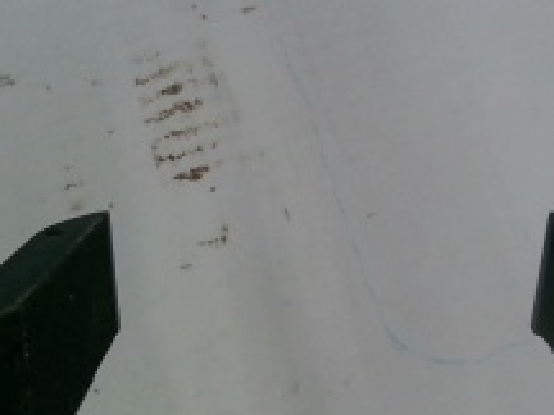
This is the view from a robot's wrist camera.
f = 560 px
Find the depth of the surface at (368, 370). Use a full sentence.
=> Relative to the camera, the surface at (368, 370) sits at a depth of 24.0 cm.
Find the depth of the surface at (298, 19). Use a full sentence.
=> Relative to the camera, the surface at (298, 19) sits at a depth of 29.1 cm.
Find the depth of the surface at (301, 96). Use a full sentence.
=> Relative to the camera, the surface at (301, 96) sits at a depth of 27.7 cm.
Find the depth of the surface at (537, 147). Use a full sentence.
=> Relative to the camera, the surface at (537, 147) sits at a depth of 27.8 cm.
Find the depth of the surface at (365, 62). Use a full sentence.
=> Relative to the camera, the surface at (365, 62) sits at a depth of 28.6 cm.
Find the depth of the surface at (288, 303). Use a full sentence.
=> Relative to the camera, the surface at (288, 303) sits at a depth of 24.6 cm.
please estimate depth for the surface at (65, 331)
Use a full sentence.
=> The depth of the surface at (65, 331) is 8.1 cm.
